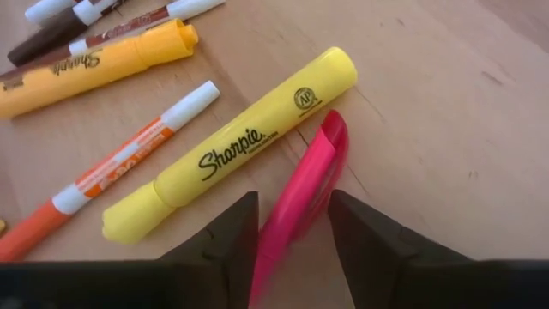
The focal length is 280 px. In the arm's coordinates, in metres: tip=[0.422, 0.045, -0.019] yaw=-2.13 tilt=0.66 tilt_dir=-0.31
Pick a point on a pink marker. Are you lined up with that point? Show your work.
Pink marker: at (304, 184)
Where the gripper would land if lowered vertically: (298, 203)
Error right in the picture ≈ 0.003 m
Error up in the picture ≈ 0.006 m
Picture right, in the arm's axes = (cos(yaw), sin(yaw)) = (cos(-2.13), sin(-2.13)) = (-0.531, -0.848)
Picture up, in the arm's axes = (-sin(yaw), cos(yaw)) = (0.848, -0.531)
Move = error right × picture right + error up × picture up = 0.003 × (-0.531, -0.848) + 0.006 × (0.848, -0.531) = (0.003, -0.006) m
Goal = tip + move = (0.422, 0.045) + (0.003, -0.006) = (0.425, 0.039) m
Distance to move = √(0.003² + (-0.006)²) = 0.007 m
Lined up (within 0.02 m)? 0.007 < 0.02, so yes
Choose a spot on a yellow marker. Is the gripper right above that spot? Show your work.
Yellow marker: at (241, 142)
Where the gripper would land if lowered vertically: (298, 203)
Error right in the picture ≈ -0.021 m
Error up in the picture ≈ 0.022 m
Picture right, in the arm's axes = (cos(yaw), sin(yaw)) = (cos(-2.13), sin(-2.13)) = (-0.531, -0.848)
Picture up, in the arm's axes = (-sin(yaw), cos(yaw)) = (0.848, -0.531)
Move = error right × picture right + error up × picture up = -0.021 × (-0.531, -0.848) + 0.022 × (0.848, -0.531) = (0.030, 0.006) m
Goal = tip + move = (0.422, 0.045) + (0.030, 0.006) = (0.452, 0.051) m
Distance to move = √(0.030² + 0.006²) = 0.031 m
Lined up (within 0.02 m)? 0.031 ≥ 0.02, so no
